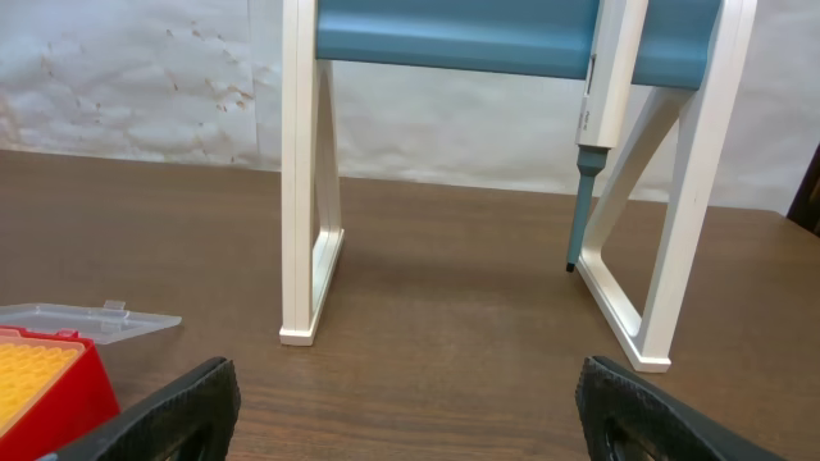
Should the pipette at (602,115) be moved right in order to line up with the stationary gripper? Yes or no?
No.
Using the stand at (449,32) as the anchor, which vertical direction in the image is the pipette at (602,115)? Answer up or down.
down
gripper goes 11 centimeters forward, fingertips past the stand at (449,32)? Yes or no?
No.
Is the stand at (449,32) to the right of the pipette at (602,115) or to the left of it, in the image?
left
